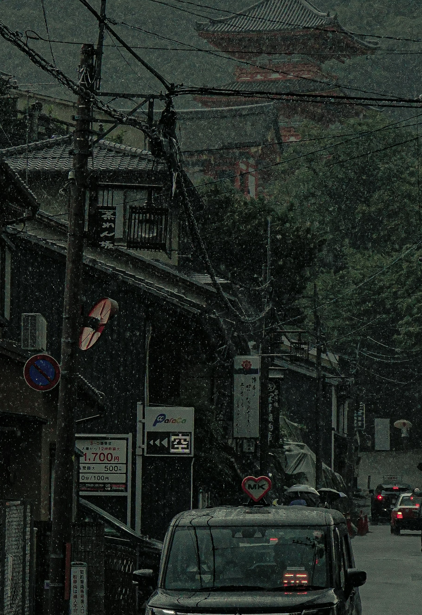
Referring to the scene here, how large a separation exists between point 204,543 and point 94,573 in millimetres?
11369

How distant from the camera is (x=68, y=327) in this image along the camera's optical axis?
21614 millimetres

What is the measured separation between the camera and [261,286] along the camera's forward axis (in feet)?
192

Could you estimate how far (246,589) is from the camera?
15.1m

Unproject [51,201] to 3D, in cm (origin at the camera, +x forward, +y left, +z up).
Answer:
(5042, 499, 332)

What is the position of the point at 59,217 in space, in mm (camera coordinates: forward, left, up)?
(49177, 4625, 2757)

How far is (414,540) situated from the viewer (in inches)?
2649

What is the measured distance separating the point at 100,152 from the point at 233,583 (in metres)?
37.6

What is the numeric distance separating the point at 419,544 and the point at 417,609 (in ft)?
105

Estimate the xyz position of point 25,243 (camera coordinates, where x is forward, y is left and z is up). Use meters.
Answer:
(42.11, 4.85, 1.68)

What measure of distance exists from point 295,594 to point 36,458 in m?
17.4

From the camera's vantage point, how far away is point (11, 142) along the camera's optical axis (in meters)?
57.1

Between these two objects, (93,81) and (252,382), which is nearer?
(93,81)

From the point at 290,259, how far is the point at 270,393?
5.41 m

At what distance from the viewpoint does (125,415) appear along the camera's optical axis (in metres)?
43.7

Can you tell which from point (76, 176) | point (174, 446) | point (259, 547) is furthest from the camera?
point (174, 446)

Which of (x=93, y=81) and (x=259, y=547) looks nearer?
(x=259, y=547)

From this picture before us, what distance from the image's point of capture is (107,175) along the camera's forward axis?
4678 cm

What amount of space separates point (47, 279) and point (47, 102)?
2796 cm

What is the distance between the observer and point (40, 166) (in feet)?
163

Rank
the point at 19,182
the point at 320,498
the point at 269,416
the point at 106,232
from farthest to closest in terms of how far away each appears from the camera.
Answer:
1. the point at 269,416
2. the point at 320,498
3. the point at 19,182
4. the point at 106,232

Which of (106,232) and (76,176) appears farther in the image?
(106,232)

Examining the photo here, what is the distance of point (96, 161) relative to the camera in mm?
51442
